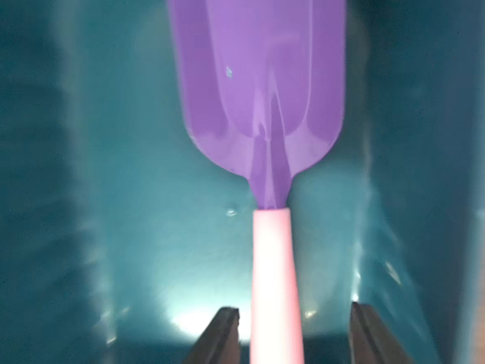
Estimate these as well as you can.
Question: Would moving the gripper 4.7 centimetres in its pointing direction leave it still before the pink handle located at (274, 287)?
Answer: no

